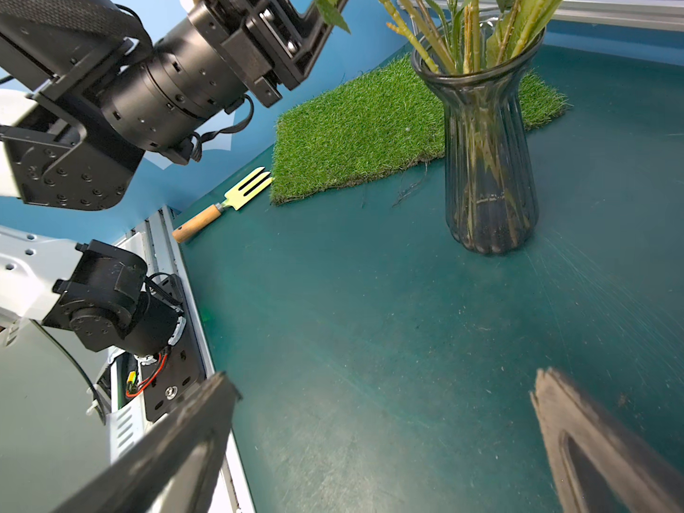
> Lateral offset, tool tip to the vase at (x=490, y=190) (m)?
I'd say 0.11 metres right.
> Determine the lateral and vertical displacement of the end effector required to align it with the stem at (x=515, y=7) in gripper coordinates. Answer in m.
It's 0.10 metres right and 0.11 metres up.
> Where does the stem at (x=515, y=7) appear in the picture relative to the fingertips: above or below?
In the picture, the stem at (x=515, y=7) is above the fingertips.
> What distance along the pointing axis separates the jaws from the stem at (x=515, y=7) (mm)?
About 222 millimetres.
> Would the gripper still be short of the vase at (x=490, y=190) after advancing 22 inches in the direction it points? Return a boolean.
false
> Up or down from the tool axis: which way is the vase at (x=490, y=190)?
The gripper should go down.
